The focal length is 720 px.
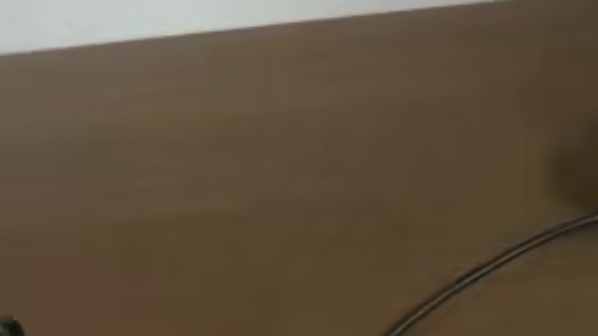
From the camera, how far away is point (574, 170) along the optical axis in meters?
0.39

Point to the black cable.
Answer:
(534, 243)

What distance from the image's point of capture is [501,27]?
554mm

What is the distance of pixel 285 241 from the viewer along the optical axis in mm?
387

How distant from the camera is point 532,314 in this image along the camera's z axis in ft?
1.04

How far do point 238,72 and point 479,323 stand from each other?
0.31 m

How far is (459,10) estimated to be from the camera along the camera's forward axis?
59.5 cm

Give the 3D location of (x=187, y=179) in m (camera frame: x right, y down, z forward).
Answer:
(-0.066, 0.006, 0.452)

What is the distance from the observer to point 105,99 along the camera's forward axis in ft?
1.84

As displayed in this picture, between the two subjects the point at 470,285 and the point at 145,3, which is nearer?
the point at 470,285

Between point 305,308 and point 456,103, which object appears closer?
point 305,308

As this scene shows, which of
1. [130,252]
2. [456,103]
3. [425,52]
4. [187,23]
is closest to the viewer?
[130,252]

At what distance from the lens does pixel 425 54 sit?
539mm

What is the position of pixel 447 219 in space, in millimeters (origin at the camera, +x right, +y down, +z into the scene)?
(79, 27, 380)

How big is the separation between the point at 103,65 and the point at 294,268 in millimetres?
321

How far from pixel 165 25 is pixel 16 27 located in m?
0.13

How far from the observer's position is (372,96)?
19.59 inches

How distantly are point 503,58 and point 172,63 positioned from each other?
0.27m
